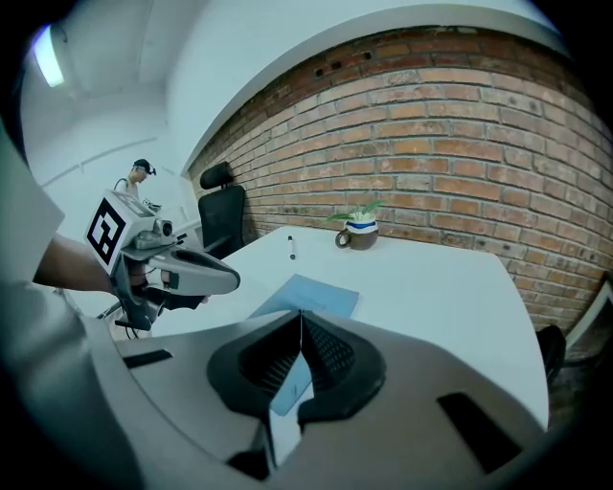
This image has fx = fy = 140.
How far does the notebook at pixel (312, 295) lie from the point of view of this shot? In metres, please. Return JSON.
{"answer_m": 0.26}
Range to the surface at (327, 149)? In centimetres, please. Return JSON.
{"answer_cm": 52}
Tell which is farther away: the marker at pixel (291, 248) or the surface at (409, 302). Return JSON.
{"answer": "marker at pixel (291, 248)"}
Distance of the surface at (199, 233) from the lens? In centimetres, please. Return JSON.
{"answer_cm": 207}
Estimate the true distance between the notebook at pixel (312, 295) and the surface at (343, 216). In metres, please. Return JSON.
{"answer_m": 0.21}
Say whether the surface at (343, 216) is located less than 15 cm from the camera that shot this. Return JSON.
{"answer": false}
